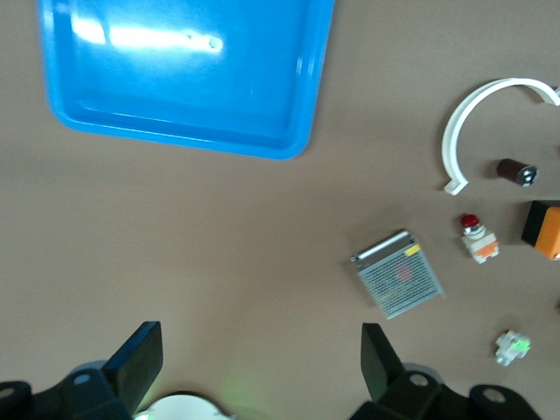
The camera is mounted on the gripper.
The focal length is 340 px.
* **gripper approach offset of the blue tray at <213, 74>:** 0.297 m
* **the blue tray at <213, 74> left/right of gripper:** left
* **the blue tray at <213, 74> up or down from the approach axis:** up
